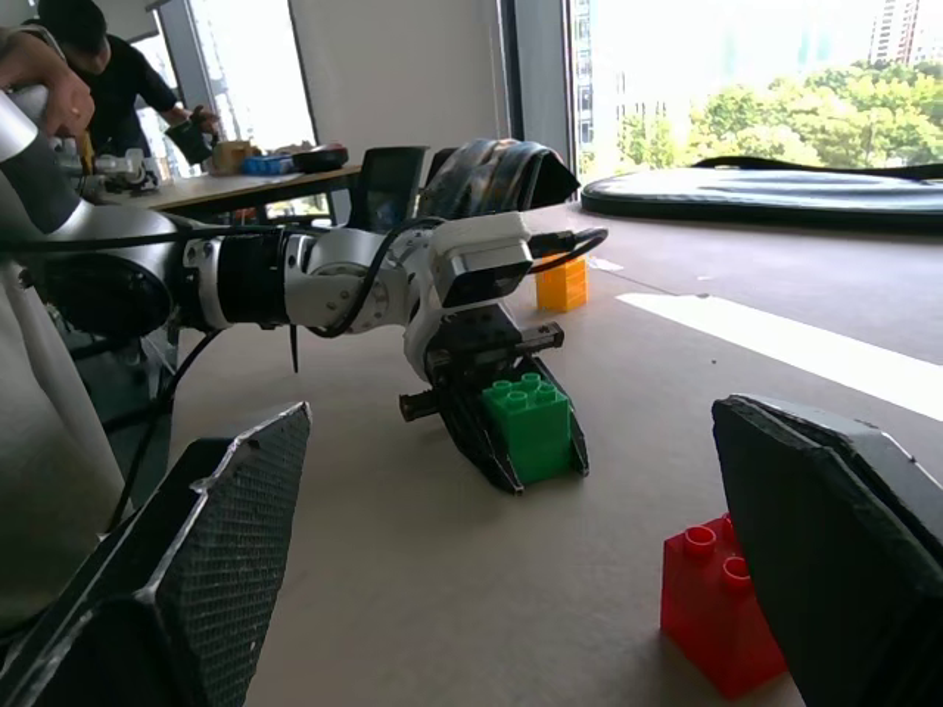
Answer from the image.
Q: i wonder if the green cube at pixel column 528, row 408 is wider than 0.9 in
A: Yep
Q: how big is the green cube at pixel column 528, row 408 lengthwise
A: 5.1 cm
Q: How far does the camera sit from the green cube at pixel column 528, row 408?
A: 27.7 cm
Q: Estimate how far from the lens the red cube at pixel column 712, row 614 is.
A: 16.8 cm
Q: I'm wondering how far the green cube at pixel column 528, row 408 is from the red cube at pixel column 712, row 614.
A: 12.7 cm
